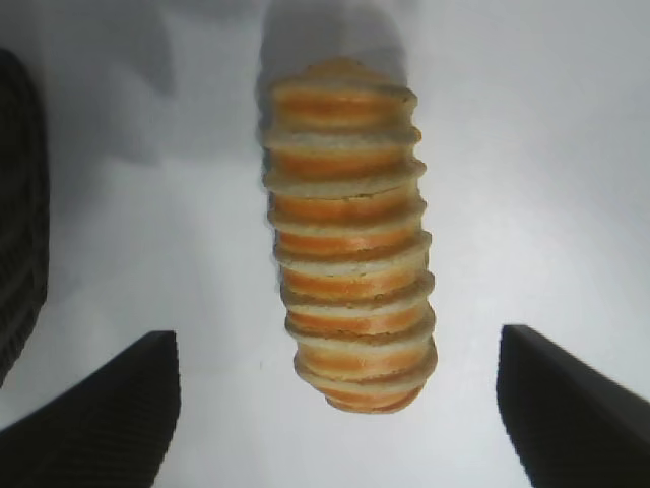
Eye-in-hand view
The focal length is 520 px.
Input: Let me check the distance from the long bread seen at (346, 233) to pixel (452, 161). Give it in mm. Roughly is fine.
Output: approximately 69 mm
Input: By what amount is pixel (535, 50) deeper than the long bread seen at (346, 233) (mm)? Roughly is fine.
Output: approximately 30 mm
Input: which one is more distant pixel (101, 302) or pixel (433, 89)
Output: pixel (101, 302)
